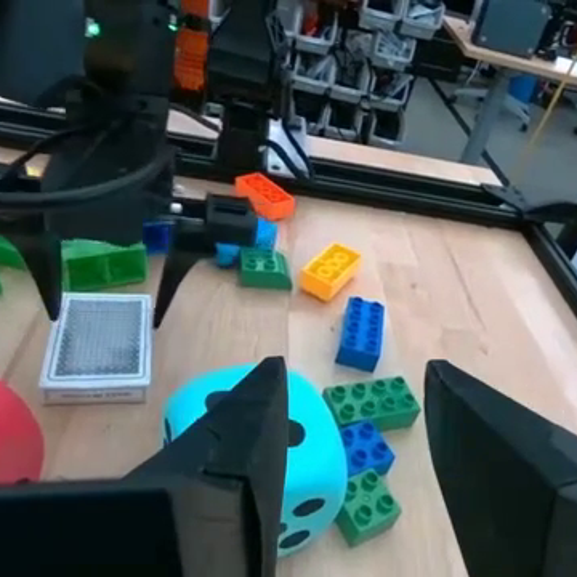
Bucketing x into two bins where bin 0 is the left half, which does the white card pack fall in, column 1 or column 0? Column 0.
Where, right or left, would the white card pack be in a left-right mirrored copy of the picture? Right.
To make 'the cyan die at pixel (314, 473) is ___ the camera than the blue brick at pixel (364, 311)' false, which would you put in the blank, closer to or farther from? Farther from.
